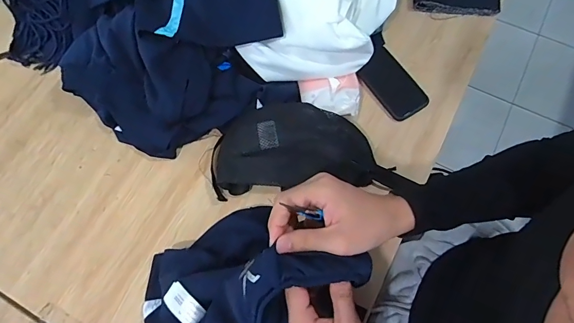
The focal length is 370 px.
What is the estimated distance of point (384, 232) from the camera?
15.01 inches

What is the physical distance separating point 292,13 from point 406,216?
38.0 cm

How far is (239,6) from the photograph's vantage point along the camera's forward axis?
0.587 metres

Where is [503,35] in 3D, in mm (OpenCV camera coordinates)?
(979, -569, 1668)

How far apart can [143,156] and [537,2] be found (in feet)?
6.250

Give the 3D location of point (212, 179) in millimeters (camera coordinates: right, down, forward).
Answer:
(-130, 31, 641)

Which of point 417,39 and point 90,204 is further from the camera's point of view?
point 417,39

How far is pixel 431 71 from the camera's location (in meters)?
0.706

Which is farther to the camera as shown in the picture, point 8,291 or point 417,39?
point 417,39

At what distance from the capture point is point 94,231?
62.8cm

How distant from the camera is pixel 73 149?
2.234 feet

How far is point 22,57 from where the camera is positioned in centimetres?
75.5

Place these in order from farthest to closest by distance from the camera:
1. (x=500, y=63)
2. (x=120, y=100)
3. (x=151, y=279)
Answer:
(x=500, y=63) → (x=120, y=100) → (x=151, y=279)

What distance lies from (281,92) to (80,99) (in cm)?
39.6

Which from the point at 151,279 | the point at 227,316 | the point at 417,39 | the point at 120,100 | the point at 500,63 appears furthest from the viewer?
the point at 500,63

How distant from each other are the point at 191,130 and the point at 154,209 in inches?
5.96

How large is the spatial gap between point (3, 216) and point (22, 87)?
261 millimetres

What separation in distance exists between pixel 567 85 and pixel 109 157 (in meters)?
1.826

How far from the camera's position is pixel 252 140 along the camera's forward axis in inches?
24.72

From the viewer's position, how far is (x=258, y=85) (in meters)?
0.643

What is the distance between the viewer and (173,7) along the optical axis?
59.2 cm

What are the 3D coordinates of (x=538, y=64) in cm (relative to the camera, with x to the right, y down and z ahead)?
(112.4, -43.5, 164.4)

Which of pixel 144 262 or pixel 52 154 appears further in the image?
pixel 52 154
